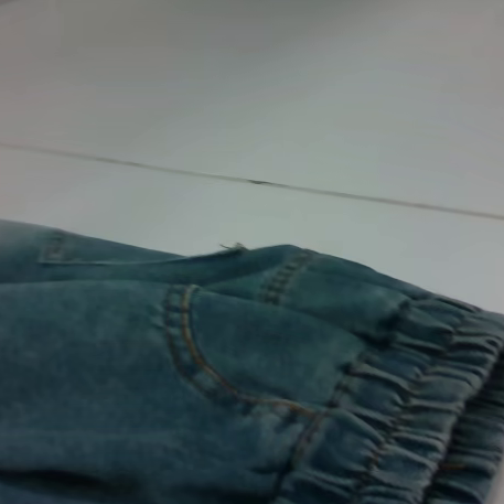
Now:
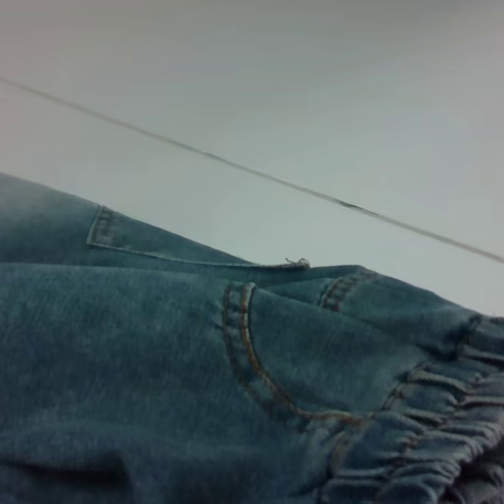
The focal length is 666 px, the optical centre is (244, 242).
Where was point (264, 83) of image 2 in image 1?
[176, 116]
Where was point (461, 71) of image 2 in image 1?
[352, 79]
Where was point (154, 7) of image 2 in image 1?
[68, 67]
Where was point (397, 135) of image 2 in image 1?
[299, 141]
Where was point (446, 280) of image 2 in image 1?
[349, 251]
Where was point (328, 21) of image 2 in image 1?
[229, 56]
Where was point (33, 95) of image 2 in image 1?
out of view
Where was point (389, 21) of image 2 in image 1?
[285, 47]
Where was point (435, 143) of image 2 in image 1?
[333, 143]
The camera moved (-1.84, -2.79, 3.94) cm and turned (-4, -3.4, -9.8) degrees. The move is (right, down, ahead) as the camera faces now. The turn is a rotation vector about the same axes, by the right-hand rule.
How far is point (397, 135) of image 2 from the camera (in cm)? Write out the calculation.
Same point in image 1: (299, 141)
Lens distortion: small
Without the rotation = (299, 141) rotated by (4, 3.4, 9.8) degrees = (361, 107)
Parallax in x = 361 - 397 = -36 px
Pixels from centre = 361 - 244 = 117 px
Depth = (focal length · move right - pixels from centre · move ahead) / parallax = (666 · (-1.84) - 117 · 3.94) / (-36) = (-1225.44 - 460.98) / (-36) = -1686.42 / (-36) = 46.8 cm
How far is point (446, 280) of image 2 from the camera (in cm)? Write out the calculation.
Same point in image 1: (349, 251)
Lens distortion: small
Without the rotation = (349, 251) rotated by (4, 3.4, 9.8) degrees = (391, 226)
Parallax in x = 391 - 446 = -55 px
Pixels from centre = 391 - 244 = 147 px
Depth = (focal length · move right - pixels from centre · move ahead) / parallax = (666 · (-1.84) - 147 · 3.94) / (-55) = (-1225.44 - 579.18) / (-55) = -1804.62 / (-55) = 32.8 cm
